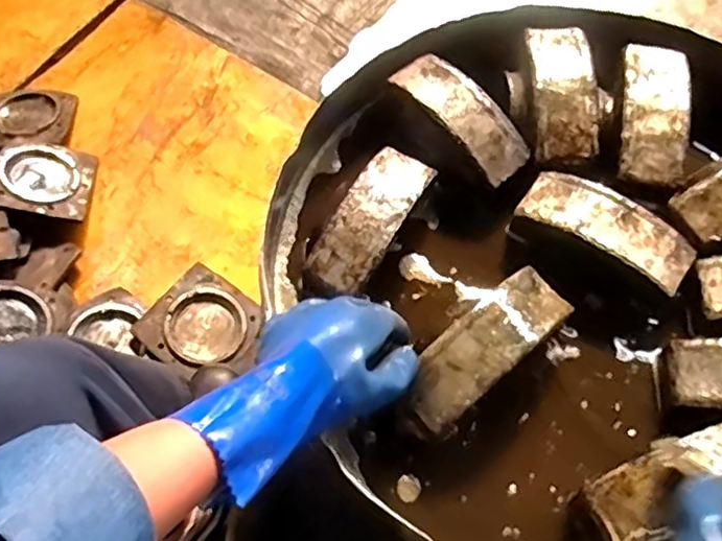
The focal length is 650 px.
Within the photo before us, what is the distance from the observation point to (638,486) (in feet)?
1.662

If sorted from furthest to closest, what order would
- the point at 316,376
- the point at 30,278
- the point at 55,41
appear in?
the point at 55,41 > the point at 30,278 > the point at 316,376

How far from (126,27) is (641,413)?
1303 mm

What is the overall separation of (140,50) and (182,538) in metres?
1.026

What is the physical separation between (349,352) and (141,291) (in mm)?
687

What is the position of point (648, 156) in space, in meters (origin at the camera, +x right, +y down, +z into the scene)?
(0.282, -0.113, 0.640)

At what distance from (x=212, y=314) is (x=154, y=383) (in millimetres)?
364

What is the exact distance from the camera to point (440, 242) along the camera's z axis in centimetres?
66.9

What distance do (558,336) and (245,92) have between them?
0.867 meters

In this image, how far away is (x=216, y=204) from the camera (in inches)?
44.78

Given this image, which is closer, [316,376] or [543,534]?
[316,376]

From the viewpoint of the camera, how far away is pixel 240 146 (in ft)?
3.917

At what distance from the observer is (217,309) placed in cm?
101.3

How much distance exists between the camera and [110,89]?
1.322 metres

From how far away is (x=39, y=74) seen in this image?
1390mm

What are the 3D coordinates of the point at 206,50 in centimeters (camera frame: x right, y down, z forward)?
(-31.9, -45.3, 132.9)

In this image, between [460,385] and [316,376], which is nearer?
[316,376]

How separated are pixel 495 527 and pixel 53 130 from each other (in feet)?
3.753

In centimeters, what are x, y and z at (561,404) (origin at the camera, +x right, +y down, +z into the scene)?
(18.2, 12.2, 59.0)

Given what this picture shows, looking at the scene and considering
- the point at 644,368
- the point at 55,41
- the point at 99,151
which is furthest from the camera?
the point at 55,41

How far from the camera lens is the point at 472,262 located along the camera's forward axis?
2.163 feet

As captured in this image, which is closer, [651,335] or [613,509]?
[613,509]

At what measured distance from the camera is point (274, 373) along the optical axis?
1.494ft
